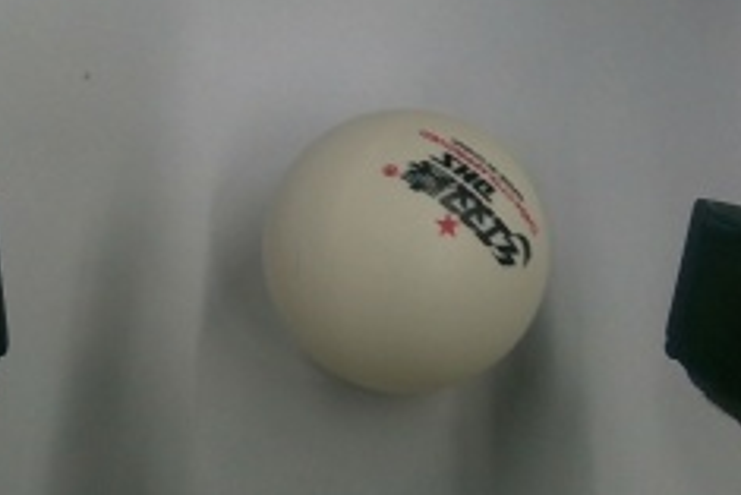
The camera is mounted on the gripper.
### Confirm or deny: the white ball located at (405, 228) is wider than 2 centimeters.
Yes.

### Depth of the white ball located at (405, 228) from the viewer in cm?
Roughly 8.3 centimeters.

